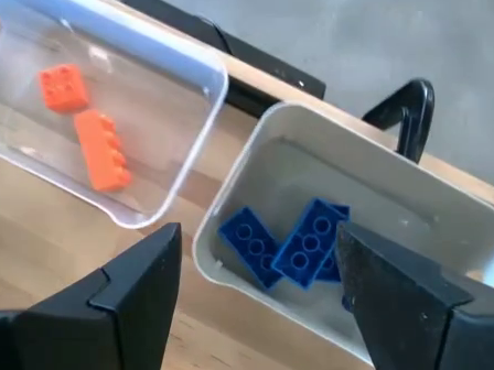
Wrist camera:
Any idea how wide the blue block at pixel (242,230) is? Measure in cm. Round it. About 3 centimeters, judging by the image.
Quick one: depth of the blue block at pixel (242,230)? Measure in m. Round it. That's 0.30 meters.
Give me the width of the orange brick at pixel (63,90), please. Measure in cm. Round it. Maybe 4 centimeters.
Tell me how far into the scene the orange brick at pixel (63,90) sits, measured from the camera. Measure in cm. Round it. It's 31 centimeters away.
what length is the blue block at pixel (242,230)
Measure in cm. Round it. I'd say 6 centimeters.
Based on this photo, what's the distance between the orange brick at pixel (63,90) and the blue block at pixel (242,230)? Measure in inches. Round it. About 8 inches, straight-line.
